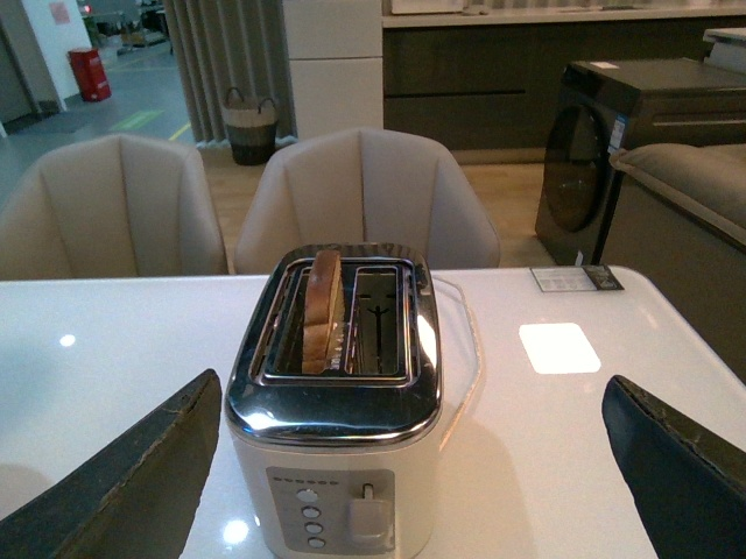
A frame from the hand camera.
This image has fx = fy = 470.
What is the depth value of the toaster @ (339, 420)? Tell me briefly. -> 29.0cm or so.
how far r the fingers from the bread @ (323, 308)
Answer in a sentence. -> The fingertips are 24.9cm from the bread @ (323, 308).
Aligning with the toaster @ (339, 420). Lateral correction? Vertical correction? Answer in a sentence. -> That's 2.9cm to the left and 14.9cm down.
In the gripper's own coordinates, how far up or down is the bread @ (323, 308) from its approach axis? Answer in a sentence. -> Go 11.8cm down.
